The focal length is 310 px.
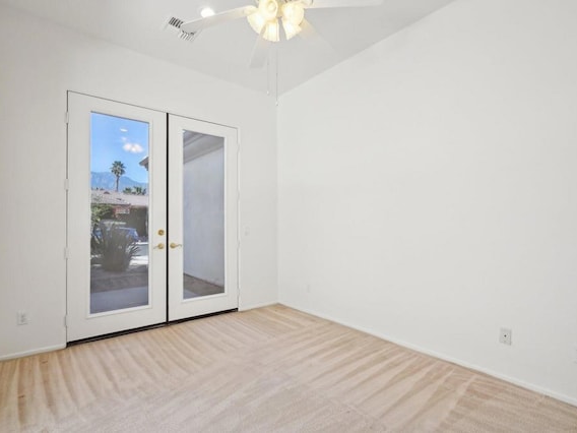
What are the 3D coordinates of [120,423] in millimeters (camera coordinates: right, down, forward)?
(-1029, 1265, 1934)

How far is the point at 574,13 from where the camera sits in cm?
212

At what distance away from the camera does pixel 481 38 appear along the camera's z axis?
8.43 feet

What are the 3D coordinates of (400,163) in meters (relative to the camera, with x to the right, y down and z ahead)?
(1.13, -0.54, 3.14)

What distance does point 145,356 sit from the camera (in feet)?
9.48

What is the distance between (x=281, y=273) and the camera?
466 cm

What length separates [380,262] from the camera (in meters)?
3.32

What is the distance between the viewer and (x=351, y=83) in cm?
366

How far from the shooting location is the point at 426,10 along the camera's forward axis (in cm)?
285

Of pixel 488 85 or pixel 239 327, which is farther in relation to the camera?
pixel 239 327

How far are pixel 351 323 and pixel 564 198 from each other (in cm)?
232

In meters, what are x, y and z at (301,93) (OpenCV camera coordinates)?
(0.18, -1.72, 4.37)

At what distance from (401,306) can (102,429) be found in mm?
2584

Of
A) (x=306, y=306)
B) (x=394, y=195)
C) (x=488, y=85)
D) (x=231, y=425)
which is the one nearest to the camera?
(x=231, y=425)

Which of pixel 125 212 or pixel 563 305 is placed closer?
pixel 563 305

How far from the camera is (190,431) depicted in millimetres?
1859

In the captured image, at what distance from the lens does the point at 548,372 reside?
7.25 feet

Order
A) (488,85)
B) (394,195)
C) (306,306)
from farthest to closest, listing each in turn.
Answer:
(306,306), (394,195), (488,85)

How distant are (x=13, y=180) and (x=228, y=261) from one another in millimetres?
2371

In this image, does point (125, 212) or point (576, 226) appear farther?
point (125, 212)

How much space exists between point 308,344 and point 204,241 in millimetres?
1853

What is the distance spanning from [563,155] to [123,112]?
4000 mm

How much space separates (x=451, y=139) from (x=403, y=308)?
1651mm
